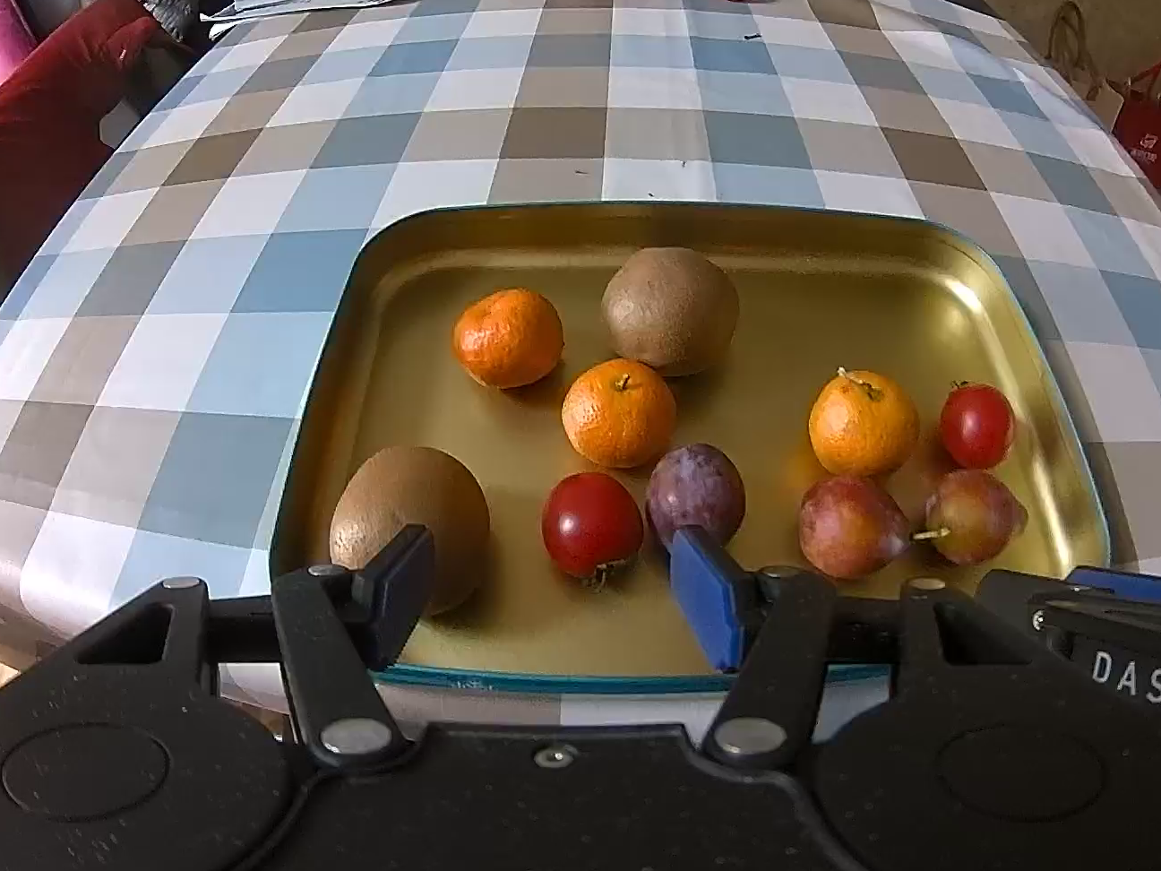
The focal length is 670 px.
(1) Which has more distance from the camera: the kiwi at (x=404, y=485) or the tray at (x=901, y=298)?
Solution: tray
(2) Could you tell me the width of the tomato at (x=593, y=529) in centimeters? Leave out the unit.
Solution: 3.4
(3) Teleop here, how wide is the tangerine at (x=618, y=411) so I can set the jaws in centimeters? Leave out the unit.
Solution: 4.3
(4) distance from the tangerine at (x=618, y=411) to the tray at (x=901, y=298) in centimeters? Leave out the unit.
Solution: 17.5
